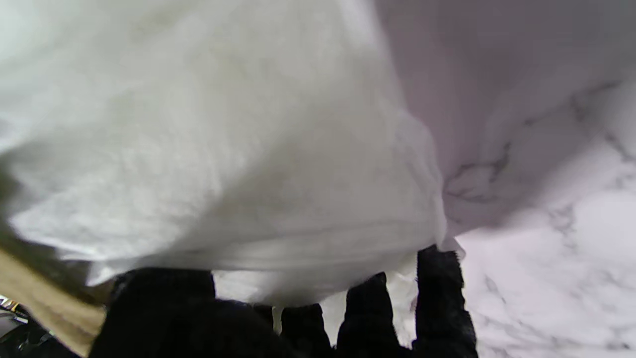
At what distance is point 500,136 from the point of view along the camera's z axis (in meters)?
0.107

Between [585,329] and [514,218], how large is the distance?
0.098m

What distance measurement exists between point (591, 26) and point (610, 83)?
2.0 cm

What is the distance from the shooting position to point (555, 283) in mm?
143

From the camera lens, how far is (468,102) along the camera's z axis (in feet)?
0.341

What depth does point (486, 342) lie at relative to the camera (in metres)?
0.206

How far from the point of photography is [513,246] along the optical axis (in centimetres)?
13.9

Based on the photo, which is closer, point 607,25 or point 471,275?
point 607,25

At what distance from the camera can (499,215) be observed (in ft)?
0.428

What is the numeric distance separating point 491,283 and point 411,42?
0.146 metres

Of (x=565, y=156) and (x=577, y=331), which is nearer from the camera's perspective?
(x=565, y=156)

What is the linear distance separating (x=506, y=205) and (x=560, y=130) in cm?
4.0

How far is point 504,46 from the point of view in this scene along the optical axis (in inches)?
3.50

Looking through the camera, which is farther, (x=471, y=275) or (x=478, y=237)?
(x=471, y=275)

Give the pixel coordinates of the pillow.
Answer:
[224, 164]

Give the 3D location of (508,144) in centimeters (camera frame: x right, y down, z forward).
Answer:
(7.9, -1.8, 10.8)

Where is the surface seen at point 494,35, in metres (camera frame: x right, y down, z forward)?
(0.060, -0.051, 0.088)

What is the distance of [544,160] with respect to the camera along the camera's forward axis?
0.106 metres
